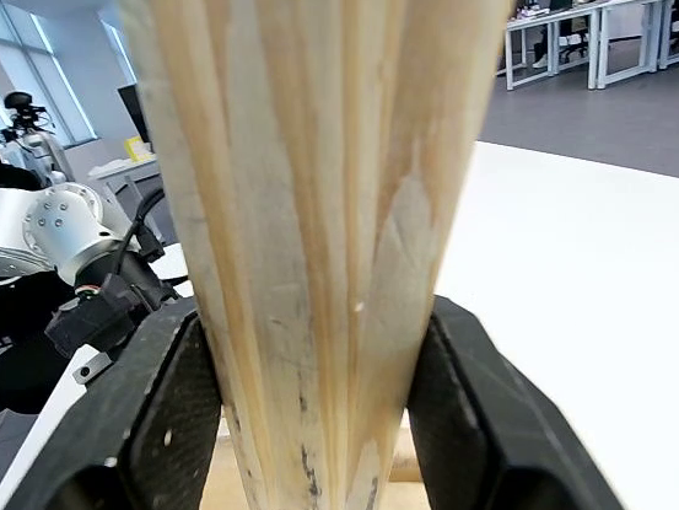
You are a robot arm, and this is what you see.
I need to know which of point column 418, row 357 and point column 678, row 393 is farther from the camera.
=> point column 678, row 393
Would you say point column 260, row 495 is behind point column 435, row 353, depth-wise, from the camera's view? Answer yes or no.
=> yes
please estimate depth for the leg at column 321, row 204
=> 0.056m
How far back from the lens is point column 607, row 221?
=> 0.388m
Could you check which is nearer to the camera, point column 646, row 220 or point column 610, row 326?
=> point column 610, row 326
